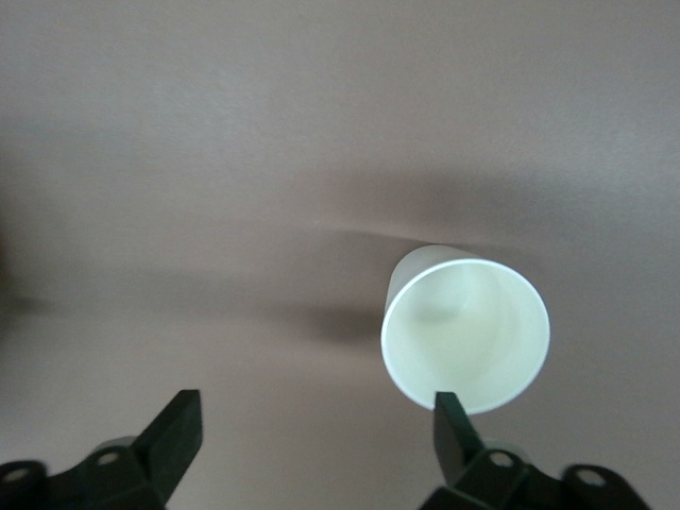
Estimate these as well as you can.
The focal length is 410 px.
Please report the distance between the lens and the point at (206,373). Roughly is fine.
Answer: 11 in
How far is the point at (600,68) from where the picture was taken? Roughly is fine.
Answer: 9 in
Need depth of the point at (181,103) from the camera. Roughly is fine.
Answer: 10 in
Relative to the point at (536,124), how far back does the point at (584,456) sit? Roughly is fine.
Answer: 2 in
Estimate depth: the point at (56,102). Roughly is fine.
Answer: 10 in
